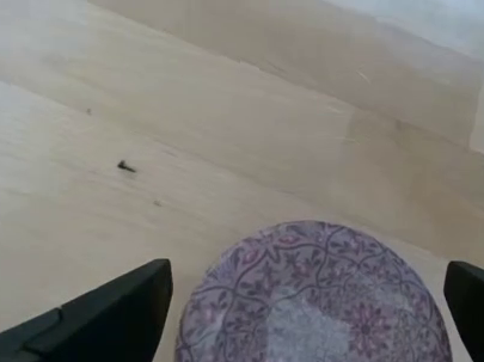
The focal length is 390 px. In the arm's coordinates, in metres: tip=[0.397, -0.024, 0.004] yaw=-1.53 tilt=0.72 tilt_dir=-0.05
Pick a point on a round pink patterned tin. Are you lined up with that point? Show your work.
Round pink patterned tin: at (314, 321)
Spot straight below the gripper: (314, 276)
Offset right in the picture ≈ -0.004 m
Offset up in the picture ≈ -0.014 m
Picture right, in the arm's axes = (cos(yaw), sin(yaw)) = (cos(-1.53), sin(-1.53)) = (0.041, -0.999)
Picture up, in the arm's axes = (-sin(yaw), cos(yaw)) = (0.999, 0.041)
Move = offset right × picture right + offset up × picture up = -0.004 × (0.041, -0.999) + (-0.014) × (0.999, 0.041) = (-0.014, 0.003) m
Goal = tip + move = (0.397, -0.024) + (-0.014, 0.003) = (0.383, -0.021) m
Length of the move = √((-0.014)² + 0.003²) = 0.014 m
Lined up (within 0.02 m)? 0.014 < 0.02, so yes
